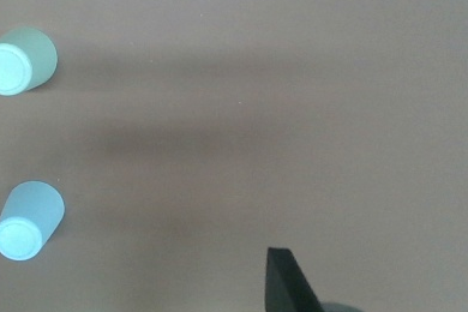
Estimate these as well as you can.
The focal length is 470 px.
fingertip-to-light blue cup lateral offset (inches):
left: 6
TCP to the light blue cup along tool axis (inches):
14
